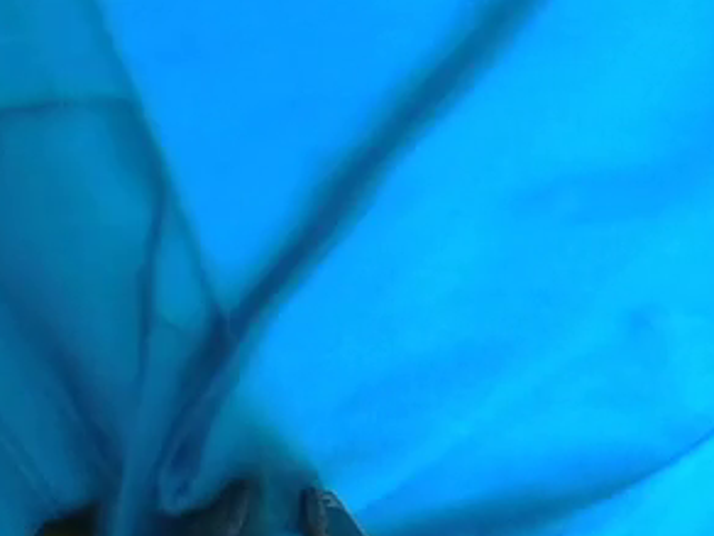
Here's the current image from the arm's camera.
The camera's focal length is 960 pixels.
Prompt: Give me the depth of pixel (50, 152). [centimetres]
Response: The estimated depth of pixel (50, 152) from the camera is 11.2 cm.

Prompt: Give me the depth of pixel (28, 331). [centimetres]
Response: The estimated depth of pixel (28, 331) from the camera is 11.7 cm.

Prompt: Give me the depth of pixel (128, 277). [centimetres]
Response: The estimated depth of pixel (128, 277) from the camera is 12.0 cm.

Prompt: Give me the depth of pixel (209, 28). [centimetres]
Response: The estimated depth of pixel (209, 28) from the camera is 11.6 cm.

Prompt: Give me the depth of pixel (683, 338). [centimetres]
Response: The estimated depth of pixel (683, 338) from the camera is 17.1 cm.

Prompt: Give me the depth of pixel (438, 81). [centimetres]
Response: The estimated depth of pixel (438, 81) from the camera is 13.3 cm.

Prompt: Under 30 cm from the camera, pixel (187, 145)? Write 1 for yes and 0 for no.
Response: 1

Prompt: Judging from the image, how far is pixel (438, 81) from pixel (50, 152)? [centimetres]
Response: Taking depth into account, pixel (438, 81) and pixel (50, 152) are 5.3 cm apart.

